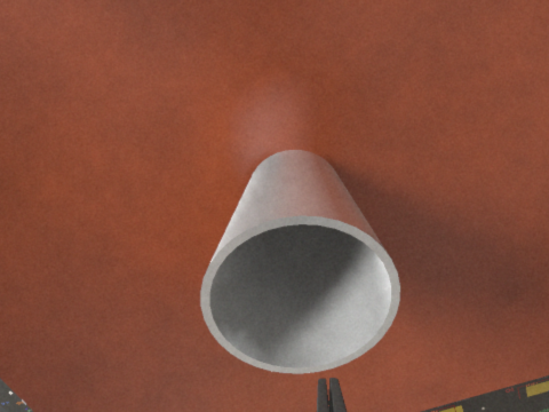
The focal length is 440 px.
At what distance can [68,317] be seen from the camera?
0.861 ft

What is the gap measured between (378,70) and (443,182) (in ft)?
0.224

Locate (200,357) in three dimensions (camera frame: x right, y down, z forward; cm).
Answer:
(-4.5, 9.4, 27.7)

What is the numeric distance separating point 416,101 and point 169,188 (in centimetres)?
12.8

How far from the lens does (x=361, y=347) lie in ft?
0.516

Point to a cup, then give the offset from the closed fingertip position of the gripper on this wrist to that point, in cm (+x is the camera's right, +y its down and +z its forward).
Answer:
[299,271], offset (-0.5, -2.6, 7.0)

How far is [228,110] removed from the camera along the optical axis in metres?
0.204

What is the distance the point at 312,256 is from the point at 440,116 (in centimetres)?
9.1

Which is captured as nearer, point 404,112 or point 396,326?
point 404,112

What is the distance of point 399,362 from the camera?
0.914 ft

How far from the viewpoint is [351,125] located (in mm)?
206

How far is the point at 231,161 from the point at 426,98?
3.84 inches

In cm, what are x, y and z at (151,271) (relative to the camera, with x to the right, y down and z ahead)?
(-6.7, 3.6, 24.7)

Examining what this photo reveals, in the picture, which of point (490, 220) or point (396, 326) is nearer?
point (490, 220)

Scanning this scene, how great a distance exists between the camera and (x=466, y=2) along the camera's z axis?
0.591 ft

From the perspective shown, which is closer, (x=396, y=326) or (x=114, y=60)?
(x=114, y=60)

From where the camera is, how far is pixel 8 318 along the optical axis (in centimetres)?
26.3

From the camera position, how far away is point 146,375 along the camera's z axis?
0.284 meters
